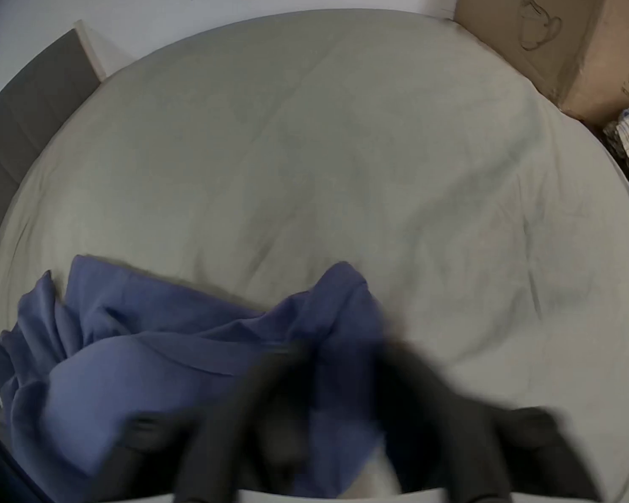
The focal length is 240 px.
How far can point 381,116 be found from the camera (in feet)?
0.594

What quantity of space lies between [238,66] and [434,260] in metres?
0.367

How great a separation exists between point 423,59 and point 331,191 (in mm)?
289

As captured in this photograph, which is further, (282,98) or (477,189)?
(282,98)

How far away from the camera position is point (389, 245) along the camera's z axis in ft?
0.425

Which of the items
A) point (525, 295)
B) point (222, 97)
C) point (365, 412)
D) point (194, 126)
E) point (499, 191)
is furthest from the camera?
point (222, 97)

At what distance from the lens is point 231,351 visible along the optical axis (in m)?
0.120

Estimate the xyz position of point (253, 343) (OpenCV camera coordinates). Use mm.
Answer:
(-33, 49, 122)

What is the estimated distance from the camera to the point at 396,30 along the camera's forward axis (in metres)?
0.326

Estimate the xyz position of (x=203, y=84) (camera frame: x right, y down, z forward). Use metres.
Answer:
(-0.165, -0.229, 0.264)

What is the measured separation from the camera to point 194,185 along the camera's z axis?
6.66 inches

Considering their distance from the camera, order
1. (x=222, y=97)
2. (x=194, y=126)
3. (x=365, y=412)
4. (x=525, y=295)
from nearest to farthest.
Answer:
(x=365, y=412) → (x=525, y=295) → (x=194, y=126) → (x=222, y=97)

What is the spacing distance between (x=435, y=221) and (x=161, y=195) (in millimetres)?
206

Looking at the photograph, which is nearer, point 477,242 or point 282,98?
point 477,242

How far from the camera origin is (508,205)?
5.11 inches

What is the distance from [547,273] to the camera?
106 millimetres

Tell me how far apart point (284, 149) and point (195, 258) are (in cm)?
10.3

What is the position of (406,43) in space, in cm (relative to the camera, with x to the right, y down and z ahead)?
(14.6, -34.9, 28.0)

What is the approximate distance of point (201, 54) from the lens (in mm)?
360

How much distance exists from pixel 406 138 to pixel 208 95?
24.7cm

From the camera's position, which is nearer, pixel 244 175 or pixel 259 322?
pixel 259 322

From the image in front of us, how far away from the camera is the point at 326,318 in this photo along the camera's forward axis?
4.41 inches

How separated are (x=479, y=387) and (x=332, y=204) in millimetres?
134
